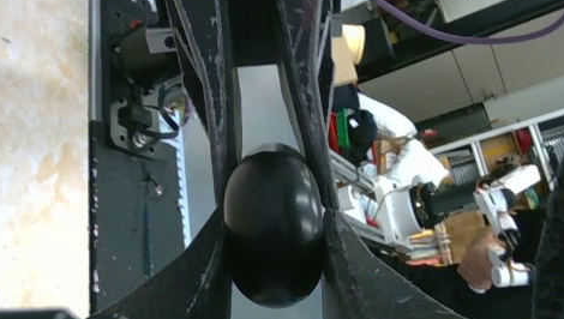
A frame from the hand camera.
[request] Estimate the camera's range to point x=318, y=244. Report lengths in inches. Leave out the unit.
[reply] 4.8
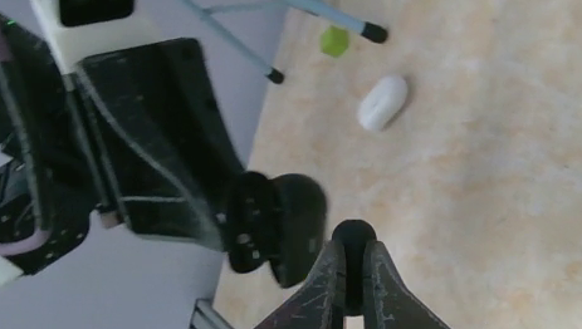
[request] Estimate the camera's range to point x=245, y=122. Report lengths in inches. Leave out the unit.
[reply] 35.2
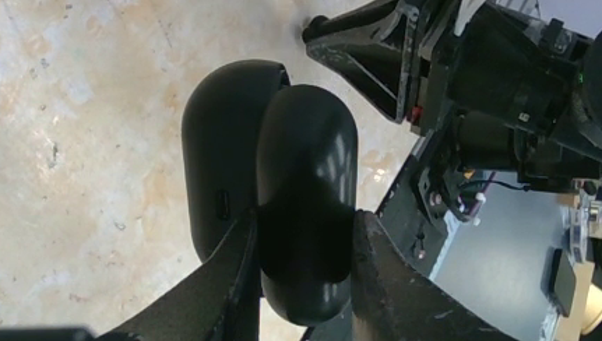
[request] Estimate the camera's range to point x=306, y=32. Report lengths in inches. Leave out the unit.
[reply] 15.8
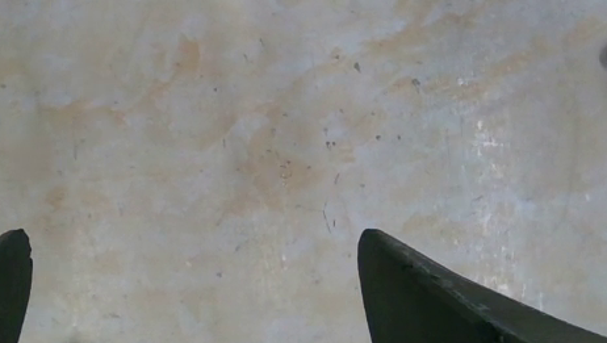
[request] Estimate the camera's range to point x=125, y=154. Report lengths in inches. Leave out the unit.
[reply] 12.1
